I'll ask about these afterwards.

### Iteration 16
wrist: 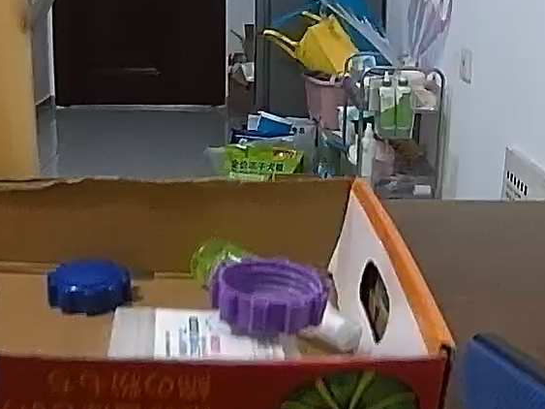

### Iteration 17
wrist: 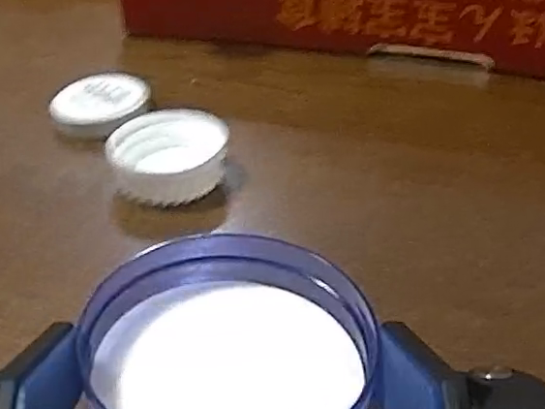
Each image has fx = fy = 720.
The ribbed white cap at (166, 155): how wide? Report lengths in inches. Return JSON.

{"answer_in": 1.6}

